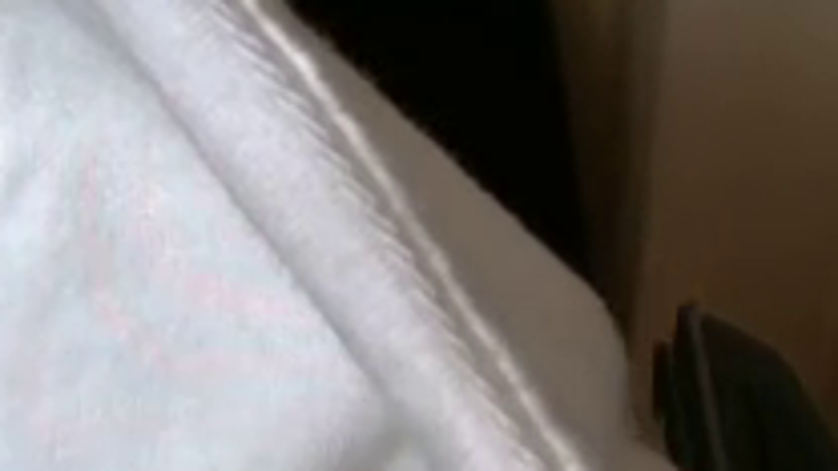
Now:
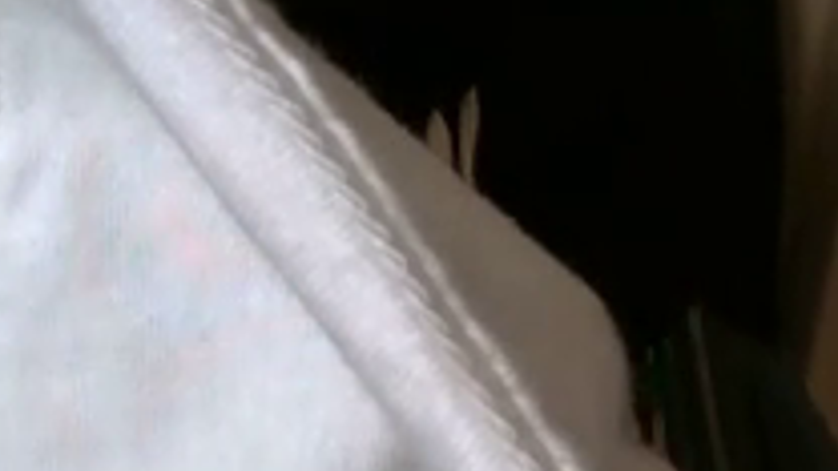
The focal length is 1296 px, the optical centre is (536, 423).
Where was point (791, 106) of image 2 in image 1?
[578, 162]
